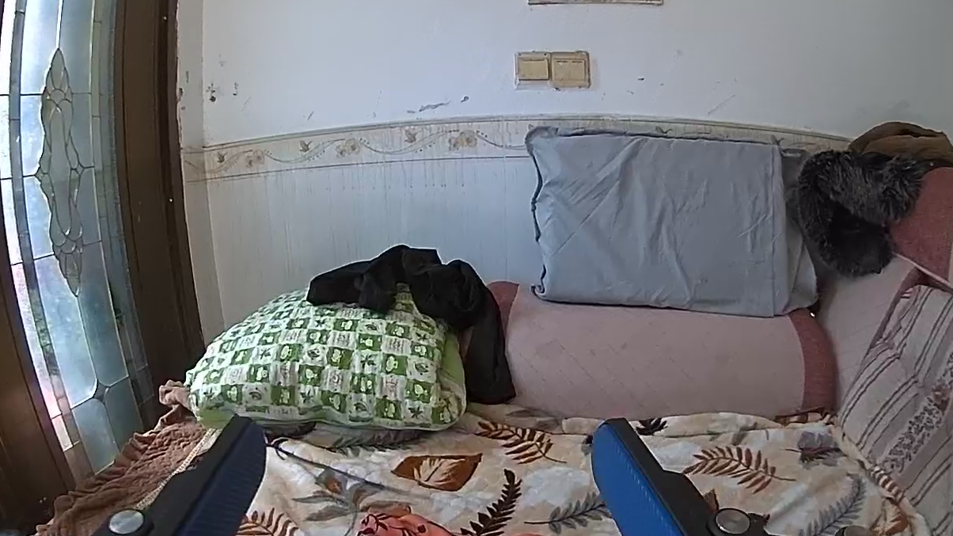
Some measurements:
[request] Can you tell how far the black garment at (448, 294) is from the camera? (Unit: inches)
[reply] about 37 inches
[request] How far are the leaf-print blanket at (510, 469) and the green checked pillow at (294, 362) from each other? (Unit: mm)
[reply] about 409 millimetres
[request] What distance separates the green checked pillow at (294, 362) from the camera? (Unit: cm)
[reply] about 82 centimetres
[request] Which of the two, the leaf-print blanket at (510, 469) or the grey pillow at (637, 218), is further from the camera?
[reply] the grey pillow
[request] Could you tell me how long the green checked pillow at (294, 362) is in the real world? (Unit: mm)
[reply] about 497 millimetres
